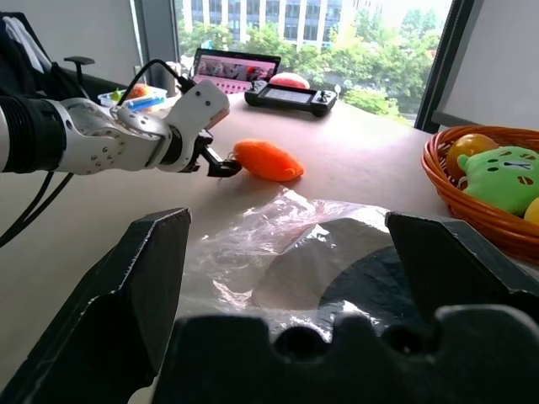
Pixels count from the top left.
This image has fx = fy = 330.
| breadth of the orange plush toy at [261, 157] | 5.0cm |
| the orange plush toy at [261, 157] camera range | 46.1cm |
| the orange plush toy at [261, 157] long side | 9.3cm |
